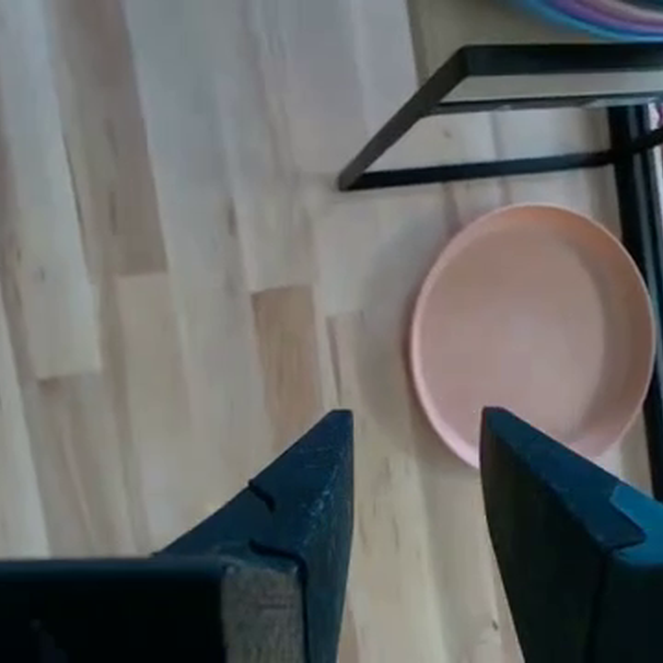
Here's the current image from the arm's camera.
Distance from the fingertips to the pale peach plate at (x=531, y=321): 33.0 centimeters.
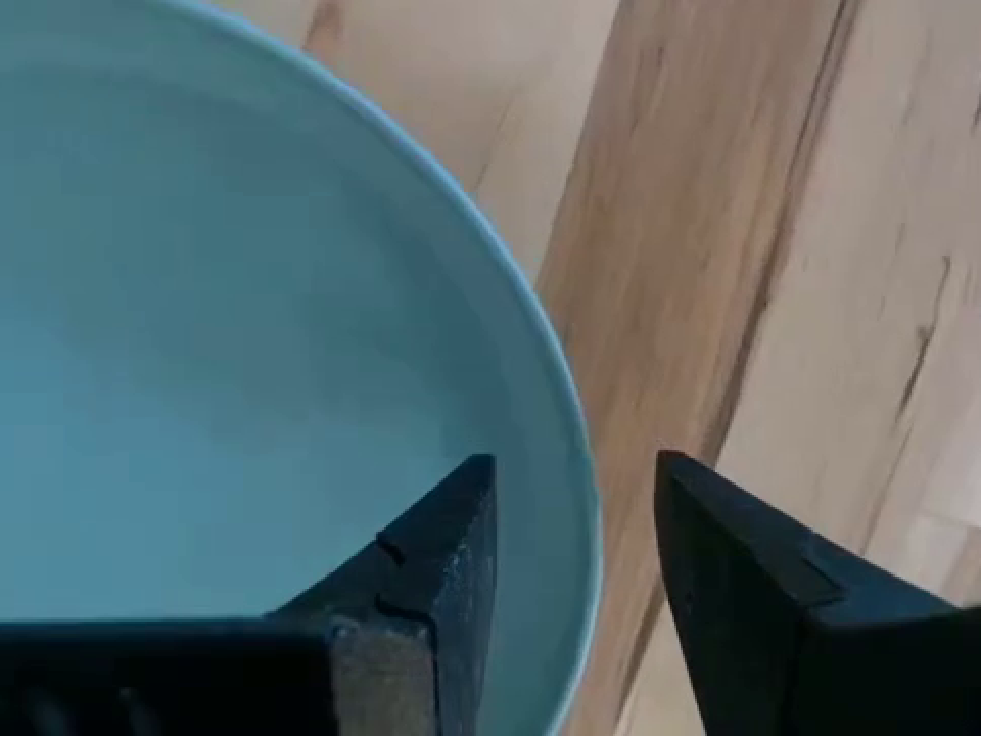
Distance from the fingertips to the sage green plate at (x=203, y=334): 7.5 centimeters.
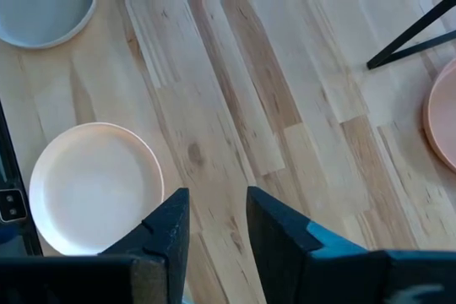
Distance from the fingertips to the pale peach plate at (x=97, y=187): 31.3 centimeters.
